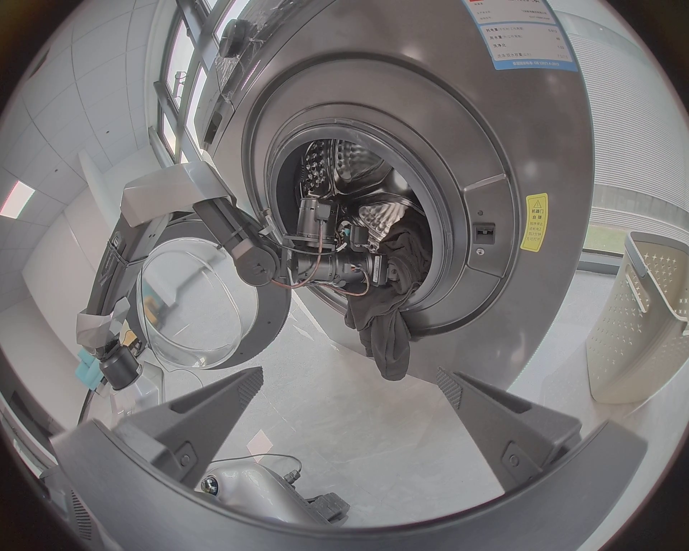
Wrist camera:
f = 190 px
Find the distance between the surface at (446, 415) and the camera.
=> About 36.4 centimetres
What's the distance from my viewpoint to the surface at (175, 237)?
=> About 29.1 centimetres
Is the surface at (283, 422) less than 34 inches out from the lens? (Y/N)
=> Y
